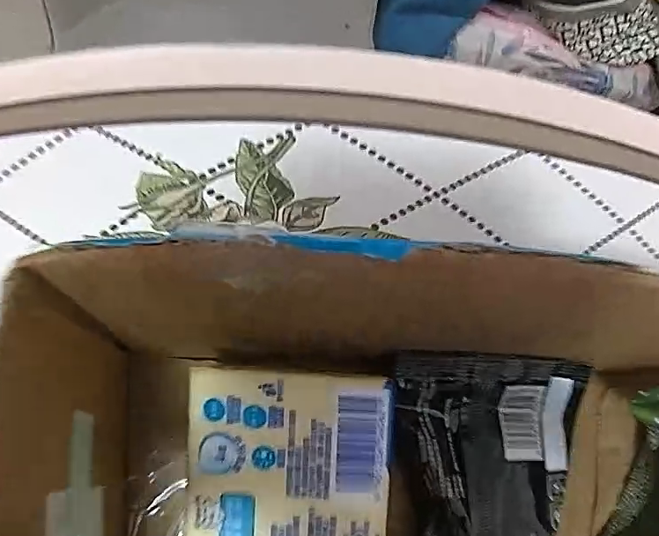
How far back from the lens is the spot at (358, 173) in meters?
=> 0.226 metres.
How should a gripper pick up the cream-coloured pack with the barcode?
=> Grip it gently by its opposite sides and lift it straight up so it clears the box walls.
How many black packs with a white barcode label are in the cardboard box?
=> Just one
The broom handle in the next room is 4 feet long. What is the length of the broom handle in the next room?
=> The broom handle is 4 feet long.
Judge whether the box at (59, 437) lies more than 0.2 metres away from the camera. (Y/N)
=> N.
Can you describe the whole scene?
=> An open cardboard box holding a few packaged items, including a cream-coloured pack and a black pack, sits on a white surface with a dotted diamond and leaf pattern. The surface has a pale rounded edge, and some fabric can be seen beyond it.
